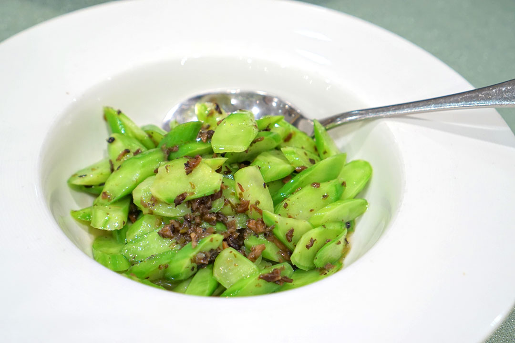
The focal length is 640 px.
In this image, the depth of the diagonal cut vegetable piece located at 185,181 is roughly 32.5 centimetres.
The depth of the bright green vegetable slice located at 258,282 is 29.6 centimetres.
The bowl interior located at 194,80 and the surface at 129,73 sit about 4.6 centimetres from each other.
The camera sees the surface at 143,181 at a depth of 34.0 centimetres.
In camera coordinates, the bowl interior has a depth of 41.9 centimetres.
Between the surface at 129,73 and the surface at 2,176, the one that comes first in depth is the surface at 2,176.
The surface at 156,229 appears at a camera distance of 33.5 centimetres.
